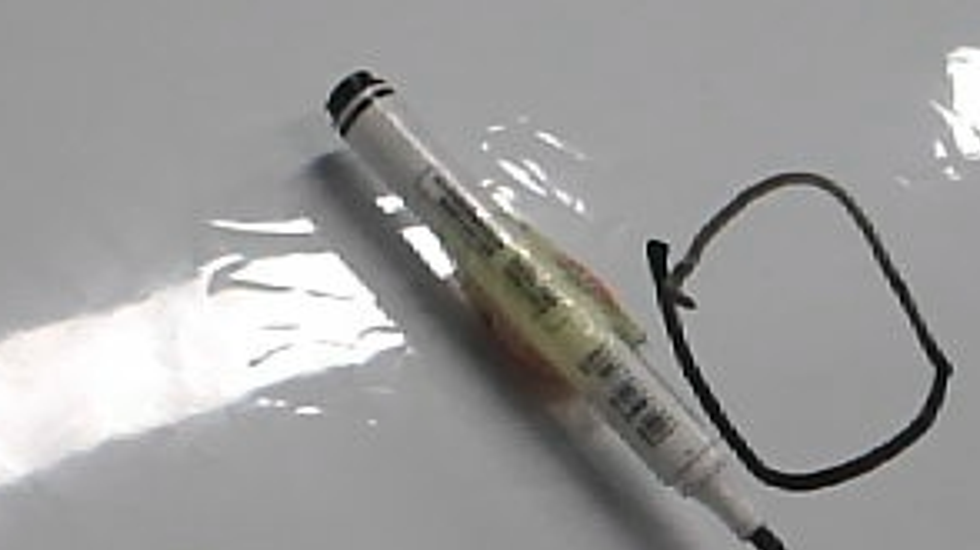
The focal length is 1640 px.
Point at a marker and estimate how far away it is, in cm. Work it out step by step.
Pixel: (515, 271)
Edge pixels: (333, 94), (752, 505)
Apparent span = √((752 - 333)² + (505 - 94)²) = 587 px
True span ≈ 12.2 cm
Depth = focal length × true span / apparent span = 1640 × 12.2 / 587 = 34.1 cm
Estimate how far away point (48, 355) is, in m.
0.316
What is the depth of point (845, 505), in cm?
37.5
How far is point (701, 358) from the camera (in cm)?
37.9
